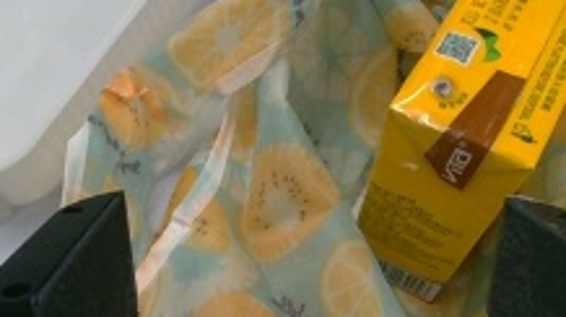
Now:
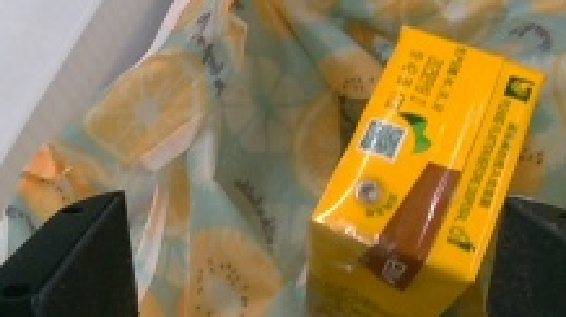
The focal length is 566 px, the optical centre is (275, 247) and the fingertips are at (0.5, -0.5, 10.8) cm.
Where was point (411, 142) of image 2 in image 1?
[483, 52]
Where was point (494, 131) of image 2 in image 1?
[557, 50]
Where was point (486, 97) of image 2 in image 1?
[552, 23]
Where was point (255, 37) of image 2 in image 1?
out of view
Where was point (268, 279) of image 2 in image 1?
[327, 194]
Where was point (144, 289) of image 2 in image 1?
[209, 196]
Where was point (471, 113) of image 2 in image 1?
[537, 34]
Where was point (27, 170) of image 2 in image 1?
[108, 87]
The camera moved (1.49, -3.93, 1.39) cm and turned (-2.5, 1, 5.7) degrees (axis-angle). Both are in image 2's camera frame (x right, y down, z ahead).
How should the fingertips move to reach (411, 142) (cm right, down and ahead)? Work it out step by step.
In image 1: (483, 52)
Lens distortion: small
Without the rotation = (483, 52) rotated by (2.5, -1, -5.7) degrees = (453, 6)
Disparity in y = 6 - 142 = -136 px
Pixels from centre = 6 - 247 = -241 px
Depth = (focal length * move down - pixels from centre * move ahead) / disparity = (566 * (-3.93) - (-241) * 1.39) / (-136) = (-2224.38 - (-334.99)) / (-136) = -1889.39 / (-136) = 13.9 cm
Right of the camera = (x - centre x) * depth / focal length = (411 - 275) * 13.9 / 566 = 3.3 cm
Down from the camera = (y - centre y) * depth / focal length = (142 - 247) * 13.9 / 566 = -2.6 cm
From the fingertips = (right, down, depth) - fingertips = (3.3, -2.6, 13.9) - (0.5, -0.5, 10.8) = (2.8, -2.1, 3.1) cm
Is that point where the fingertips would close? no
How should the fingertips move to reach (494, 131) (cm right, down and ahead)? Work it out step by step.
In image 1: (557, 50)
Lens distortion: small
Without the rotation = (557, 50) rotated by (2.5, -1, -5.7) degrees = (527, -3)
Disparity in y = -3 - 131 = -134 px
Pixels from centre = -3 - 247 = -250 px
Depth = (focal length * move down - pixels from centre * move ahead) / disparity = (566 * (-3.93) - (-250) * 1.39) / (-134) = (-2224.38 - (-347.5)) / (-134) = -1876.88 / (-134) = 14.0 cm
Right of the camera = (x - centre x) * depth / focal length = (494 - 275) * 14.0 / 566 = 5.4 cm
Down from the camera = (y - centre y) * depth / focal length = (131 - 247) * 14.0 / 566 = -2.9 cm
From the fingertips = (right, down, depth) - fingertips = (5.4, -2.9, 14.0) - (0.5, -0.5, 10.8) = (4.9, -2.4, 3.2) cm
Is that point where the fingertips would close? no
